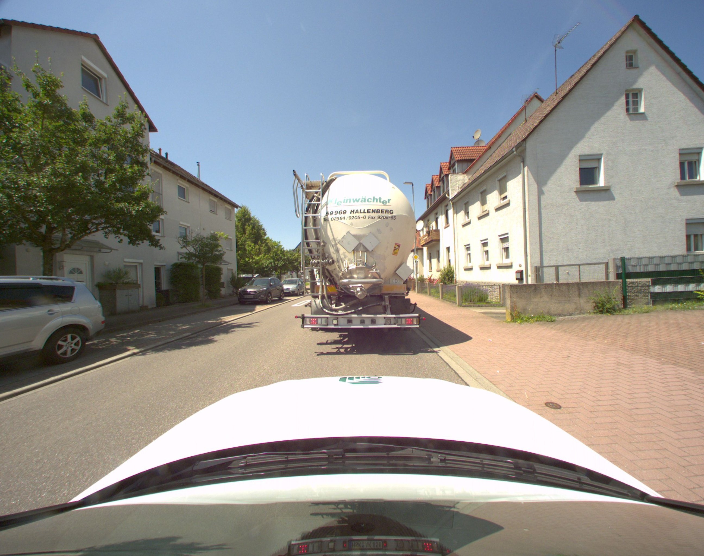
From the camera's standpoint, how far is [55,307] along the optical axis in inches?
198

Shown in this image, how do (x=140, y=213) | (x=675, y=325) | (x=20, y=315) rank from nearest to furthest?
(x=20, y=315) → (x=675, y=325) → (x=140, y=213)

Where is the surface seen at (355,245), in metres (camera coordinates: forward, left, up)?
(5.28, 0.02, 0.61)

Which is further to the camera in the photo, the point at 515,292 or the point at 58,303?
the point at 515,292

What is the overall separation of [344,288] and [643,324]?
6.63 metres

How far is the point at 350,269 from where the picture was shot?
5288mm

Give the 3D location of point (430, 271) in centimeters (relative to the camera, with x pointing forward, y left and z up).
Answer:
(2716, -757, 46)

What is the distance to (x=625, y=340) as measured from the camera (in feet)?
16.0

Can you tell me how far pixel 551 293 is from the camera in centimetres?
749

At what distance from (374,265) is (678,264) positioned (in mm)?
9036

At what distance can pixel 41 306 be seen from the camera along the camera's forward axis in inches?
190

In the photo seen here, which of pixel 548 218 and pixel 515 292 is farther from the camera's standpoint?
pixel 548 218

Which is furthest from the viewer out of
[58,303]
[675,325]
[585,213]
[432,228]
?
[432,228]

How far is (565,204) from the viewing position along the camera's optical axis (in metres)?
11.0

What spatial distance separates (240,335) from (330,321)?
358 centimetres

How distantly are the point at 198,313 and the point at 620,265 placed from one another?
1591 centimetres

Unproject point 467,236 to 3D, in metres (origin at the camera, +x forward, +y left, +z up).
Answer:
(17.60, -7.35, 2.66)

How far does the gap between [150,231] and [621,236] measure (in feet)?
59.5

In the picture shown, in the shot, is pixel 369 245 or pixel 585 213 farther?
pixel 585 213

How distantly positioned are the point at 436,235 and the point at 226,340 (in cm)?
2015

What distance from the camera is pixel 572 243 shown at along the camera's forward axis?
11.0 metres

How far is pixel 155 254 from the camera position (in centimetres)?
1517

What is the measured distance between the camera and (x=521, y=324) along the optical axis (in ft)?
22.8
